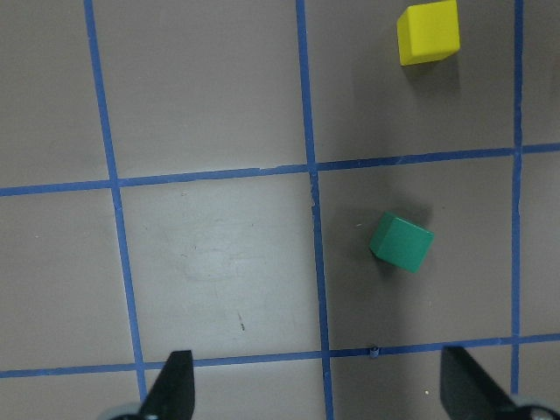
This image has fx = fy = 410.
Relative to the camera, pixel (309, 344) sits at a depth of 52.1 cm.
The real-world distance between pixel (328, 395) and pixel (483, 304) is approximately 23.0 cm.
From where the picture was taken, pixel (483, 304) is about 50.8 cm away.
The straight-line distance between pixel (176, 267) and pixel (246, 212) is 11.3 cm.
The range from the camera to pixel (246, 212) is 49.5 cm.
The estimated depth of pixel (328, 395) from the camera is 53.1 cm.
